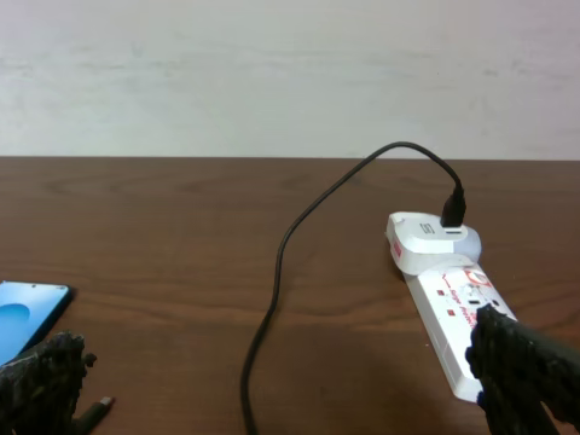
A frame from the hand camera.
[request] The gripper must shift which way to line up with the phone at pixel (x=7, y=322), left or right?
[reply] Left
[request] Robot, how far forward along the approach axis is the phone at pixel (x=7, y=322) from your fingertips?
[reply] 178 mm
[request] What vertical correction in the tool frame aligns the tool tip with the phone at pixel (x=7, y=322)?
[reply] Down: 139 mm
